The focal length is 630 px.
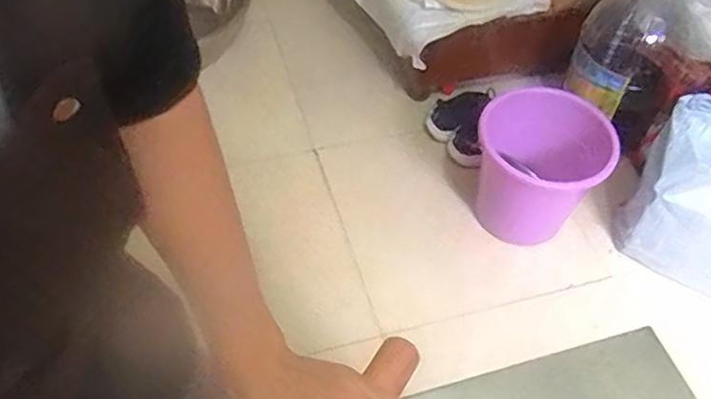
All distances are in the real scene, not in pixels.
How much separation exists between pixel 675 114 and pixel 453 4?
613mm

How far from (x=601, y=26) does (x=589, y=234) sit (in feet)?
1.78

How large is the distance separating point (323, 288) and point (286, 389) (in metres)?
1.05

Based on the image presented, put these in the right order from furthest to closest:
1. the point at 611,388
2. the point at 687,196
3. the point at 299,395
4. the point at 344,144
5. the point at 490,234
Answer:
the point at 344,144 → the point at 490,234 → the point at 687,196 → the point at 611,388 → the point at 299,395

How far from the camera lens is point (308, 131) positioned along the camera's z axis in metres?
1.75

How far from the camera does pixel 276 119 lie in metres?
1.79

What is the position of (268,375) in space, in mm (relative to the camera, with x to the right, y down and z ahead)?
(-63, 128, 446)

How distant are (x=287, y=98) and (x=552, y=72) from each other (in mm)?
773

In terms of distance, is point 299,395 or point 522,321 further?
point 522,321

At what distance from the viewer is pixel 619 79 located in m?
1.56

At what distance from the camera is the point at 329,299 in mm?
1470

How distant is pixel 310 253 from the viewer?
1548 millimetres

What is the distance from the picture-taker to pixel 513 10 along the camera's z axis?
1619 millimetres

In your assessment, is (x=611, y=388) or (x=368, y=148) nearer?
(x=611, y=388)

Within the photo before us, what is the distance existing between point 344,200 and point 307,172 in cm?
13.8

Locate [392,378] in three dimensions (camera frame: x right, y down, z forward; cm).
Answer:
(2.9, 13.8, 47.0)

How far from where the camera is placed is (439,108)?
174.2 centimetres

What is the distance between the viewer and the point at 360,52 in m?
2.00

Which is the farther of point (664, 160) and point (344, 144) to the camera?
point (344, 144)

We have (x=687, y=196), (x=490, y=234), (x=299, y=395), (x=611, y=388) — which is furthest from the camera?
(x=490, y=234)

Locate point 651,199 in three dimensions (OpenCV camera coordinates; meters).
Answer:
(0.681, 0.002, 1.418)

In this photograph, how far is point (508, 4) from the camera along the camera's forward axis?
163.6 cm

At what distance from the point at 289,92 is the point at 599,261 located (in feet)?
3.17
